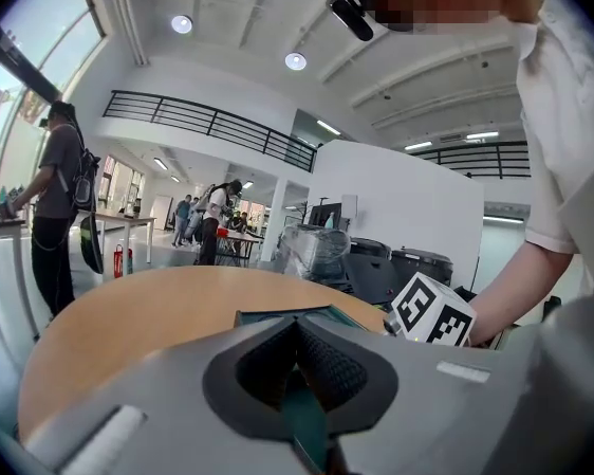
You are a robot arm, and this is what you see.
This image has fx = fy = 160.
Query: Could you estimate how far point (395,220) is from the camera (centimetres)?
Result: 212 cm
Query: Which is nearer to us in this shot, point (276,133) or point (304,288)?
Result: Point (304,288)
Query: Need to know if point (414,172) is further from the camera than point (241,318). Write 1 for yes and 0 for no.
Result: 1
Query: What's the straight distance from point (372,205) over to point (304,288) (centimetres)?
Result: 231 cm
Query: How far away does point (372,205) sit from the point where this was shot (centimetres)?
Result: 252 cm
Query: Estimate the distance between the camera and point (385,229). In centimetres, please.
Result: 226 cm
Query: Now find how far point (414,172) is from point (395,220). In centimetres, please.
Result: 76 cm
